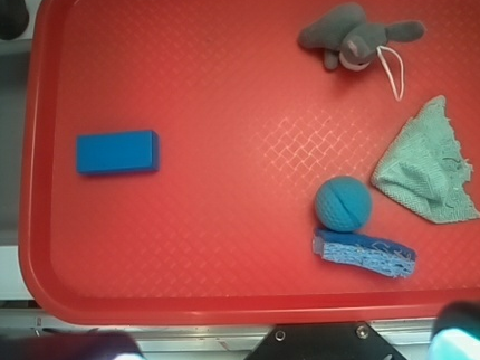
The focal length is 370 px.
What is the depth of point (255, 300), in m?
0.273
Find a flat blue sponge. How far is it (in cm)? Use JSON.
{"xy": [365, 253], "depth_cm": 25.4}
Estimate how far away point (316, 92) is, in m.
0.290
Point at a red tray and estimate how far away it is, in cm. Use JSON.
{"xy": [236, 68], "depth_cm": 29.2}
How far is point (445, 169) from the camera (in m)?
0.276
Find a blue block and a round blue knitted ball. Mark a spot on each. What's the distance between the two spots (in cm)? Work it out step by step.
Blue block: at (118, 152), depth ≈ 27.2 cm
Round blue knitted ball: at (343, 204), depth ≈ 25.0 cm
Offset across the image ≈ 16.9 cm
Depth offset = 27.2 - 25.0 = 2.2 cm
Distance = √(offset across the image² + depth offset²) = √(16.9² + 2.2²) = 17.0 cm
